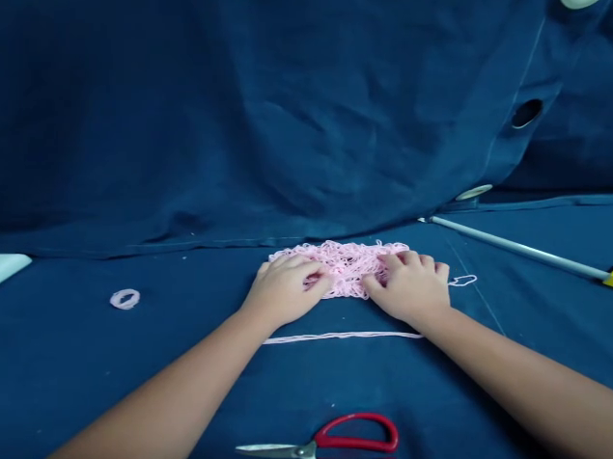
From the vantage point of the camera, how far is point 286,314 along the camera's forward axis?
366 millimetres

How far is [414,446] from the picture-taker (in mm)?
230

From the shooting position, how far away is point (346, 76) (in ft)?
1.40

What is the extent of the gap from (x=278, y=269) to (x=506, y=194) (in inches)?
21.36

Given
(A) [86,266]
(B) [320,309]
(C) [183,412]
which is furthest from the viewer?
(A) [86,266]

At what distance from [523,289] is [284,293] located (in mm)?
338

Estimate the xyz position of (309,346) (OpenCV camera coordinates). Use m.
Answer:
(0.004, 0.190, 0.345)

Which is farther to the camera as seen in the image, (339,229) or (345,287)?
(339,229)

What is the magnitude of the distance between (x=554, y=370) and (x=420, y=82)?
1.525ft

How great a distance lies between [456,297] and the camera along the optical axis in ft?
1.34

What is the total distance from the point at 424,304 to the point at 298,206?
311mm

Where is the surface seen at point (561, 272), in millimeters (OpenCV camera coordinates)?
(382, 87, 422)

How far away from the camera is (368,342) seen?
342mm

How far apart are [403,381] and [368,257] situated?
247mm

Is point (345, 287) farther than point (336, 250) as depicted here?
No

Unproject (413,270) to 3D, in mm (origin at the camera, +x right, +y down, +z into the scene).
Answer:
(144, 76, 394)

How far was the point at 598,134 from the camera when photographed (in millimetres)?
506

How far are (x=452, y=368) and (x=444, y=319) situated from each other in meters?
0.07

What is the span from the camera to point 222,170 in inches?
20.57

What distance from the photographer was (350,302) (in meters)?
0.41

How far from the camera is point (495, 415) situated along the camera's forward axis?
0.24 meters

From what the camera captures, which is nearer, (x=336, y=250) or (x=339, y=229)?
(x=336, y=250)

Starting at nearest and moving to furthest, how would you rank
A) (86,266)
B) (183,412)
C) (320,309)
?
(183,412)
(320,309)
(86,266)
